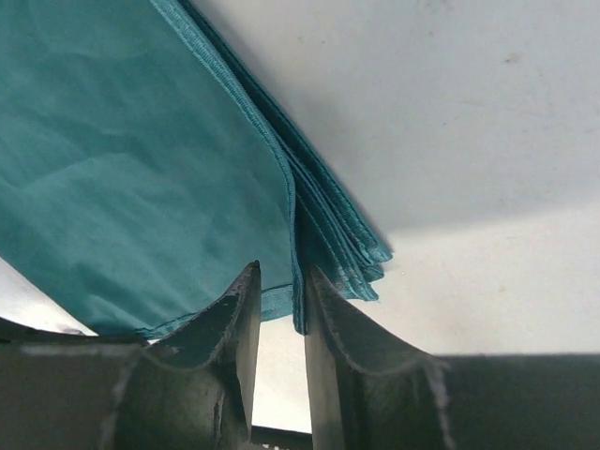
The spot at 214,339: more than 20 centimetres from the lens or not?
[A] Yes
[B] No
[B] No
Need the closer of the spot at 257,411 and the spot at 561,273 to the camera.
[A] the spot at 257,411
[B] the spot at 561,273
[B] the spot at 561,273
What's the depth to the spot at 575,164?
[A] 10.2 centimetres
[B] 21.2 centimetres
[A] 10.2 centimetres
